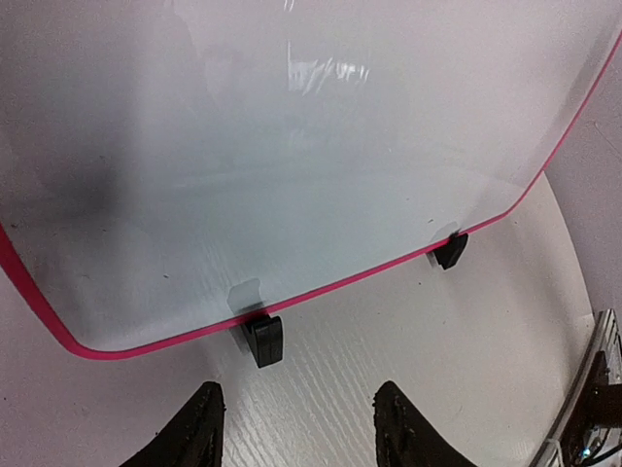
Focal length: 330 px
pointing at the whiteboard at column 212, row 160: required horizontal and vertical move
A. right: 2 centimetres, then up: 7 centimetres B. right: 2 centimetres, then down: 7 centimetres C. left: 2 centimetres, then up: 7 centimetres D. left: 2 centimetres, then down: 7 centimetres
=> C
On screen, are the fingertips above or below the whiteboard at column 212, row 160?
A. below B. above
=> A
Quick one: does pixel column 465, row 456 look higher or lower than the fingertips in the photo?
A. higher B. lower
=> B
